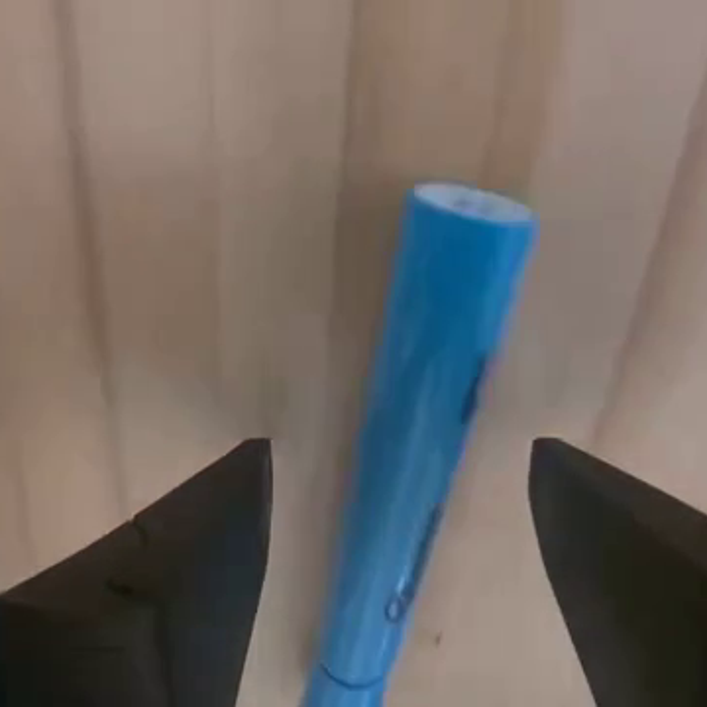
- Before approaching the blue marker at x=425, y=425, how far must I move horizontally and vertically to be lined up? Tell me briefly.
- Roughly 2 mm right and 12 mm up.
